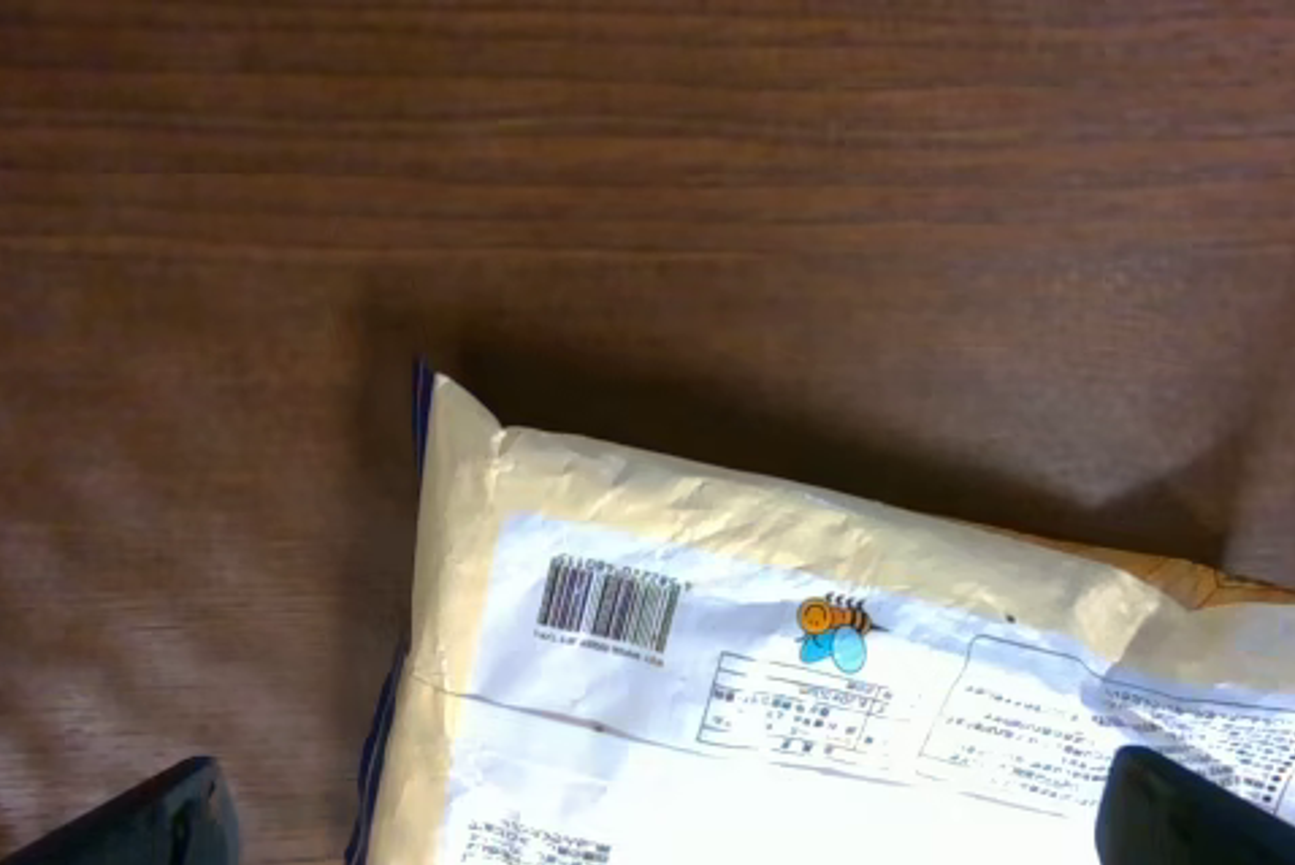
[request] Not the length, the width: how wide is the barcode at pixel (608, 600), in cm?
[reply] 1.4 cm
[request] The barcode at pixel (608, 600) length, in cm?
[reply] 2.4 cm
